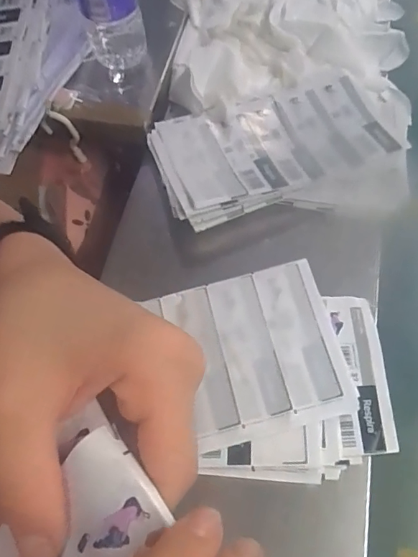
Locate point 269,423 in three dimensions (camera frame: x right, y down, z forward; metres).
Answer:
(0.051, 0.116, 0.372)

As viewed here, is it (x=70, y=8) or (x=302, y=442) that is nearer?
(x=302, y=442)

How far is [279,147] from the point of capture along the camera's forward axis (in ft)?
1.677

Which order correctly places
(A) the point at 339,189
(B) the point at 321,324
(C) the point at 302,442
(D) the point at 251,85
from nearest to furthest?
1. (C) the point at 302,442
2. (B) the point at 321,324
3. (A) the point at 339,189
4. (D) the point at 251,85

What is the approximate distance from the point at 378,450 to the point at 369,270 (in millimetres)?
168

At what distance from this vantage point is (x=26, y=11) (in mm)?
505

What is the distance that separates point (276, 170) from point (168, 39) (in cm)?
25.1

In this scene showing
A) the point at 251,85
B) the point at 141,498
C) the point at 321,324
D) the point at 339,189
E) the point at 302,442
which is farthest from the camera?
the point at 251,85

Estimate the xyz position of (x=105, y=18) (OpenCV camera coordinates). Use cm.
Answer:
(-10.4, -27.3, 52.4)

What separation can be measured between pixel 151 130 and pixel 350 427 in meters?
0.379

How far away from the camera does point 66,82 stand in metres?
0.567

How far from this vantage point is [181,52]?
0.595 metres

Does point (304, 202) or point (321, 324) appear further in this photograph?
point (304, 202)

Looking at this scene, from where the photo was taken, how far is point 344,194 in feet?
1.582

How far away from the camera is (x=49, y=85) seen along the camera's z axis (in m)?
0.553

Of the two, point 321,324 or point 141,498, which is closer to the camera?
point 141,498

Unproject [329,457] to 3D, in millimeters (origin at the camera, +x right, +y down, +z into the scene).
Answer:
(96, 140, 356)

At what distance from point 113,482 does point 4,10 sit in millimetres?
521

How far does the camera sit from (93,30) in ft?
1.843

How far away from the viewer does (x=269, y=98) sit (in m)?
0.547

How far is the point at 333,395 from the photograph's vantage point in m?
0.378

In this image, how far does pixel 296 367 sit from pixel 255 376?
0.118 feet

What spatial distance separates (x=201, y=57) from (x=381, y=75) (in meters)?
0.223
